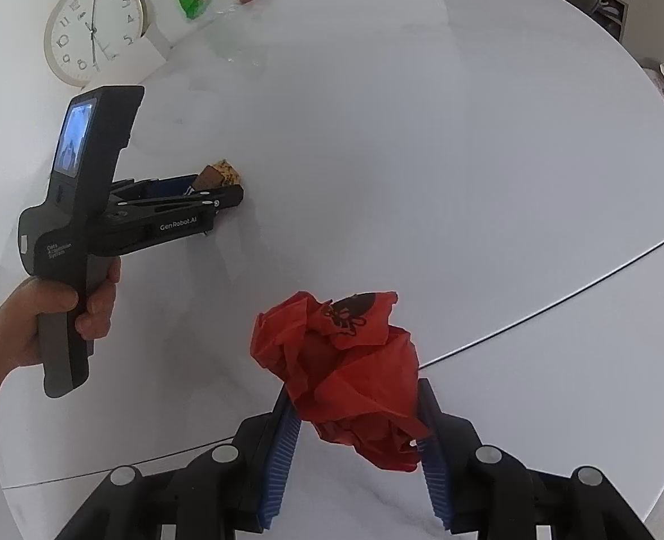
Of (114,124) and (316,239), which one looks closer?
(114,124)

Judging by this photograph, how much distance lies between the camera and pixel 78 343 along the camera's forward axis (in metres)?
0.194

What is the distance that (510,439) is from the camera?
0.157 metres

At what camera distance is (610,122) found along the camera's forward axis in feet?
0.676

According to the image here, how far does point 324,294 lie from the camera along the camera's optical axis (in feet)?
0.758

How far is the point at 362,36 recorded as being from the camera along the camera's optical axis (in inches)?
13.89

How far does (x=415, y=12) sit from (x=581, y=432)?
47.6 cm

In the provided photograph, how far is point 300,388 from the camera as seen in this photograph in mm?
105

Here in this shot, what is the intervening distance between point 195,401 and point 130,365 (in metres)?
0.093

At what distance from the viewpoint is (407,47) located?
316mm

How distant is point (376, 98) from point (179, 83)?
37.7cm

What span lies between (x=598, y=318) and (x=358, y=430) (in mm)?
165

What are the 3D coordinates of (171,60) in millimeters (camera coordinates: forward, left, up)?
(557, 327, 429)

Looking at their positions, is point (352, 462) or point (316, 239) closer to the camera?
point (352, 462)

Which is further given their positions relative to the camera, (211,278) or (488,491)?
(211,278)

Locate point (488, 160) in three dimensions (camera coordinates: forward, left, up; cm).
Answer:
(23.0, -11.3, 8.3)

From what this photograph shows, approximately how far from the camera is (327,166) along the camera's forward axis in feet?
0.908

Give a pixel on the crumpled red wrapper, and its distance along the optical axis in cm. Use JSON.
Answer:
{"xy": [348, 365], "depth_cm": 10.6}
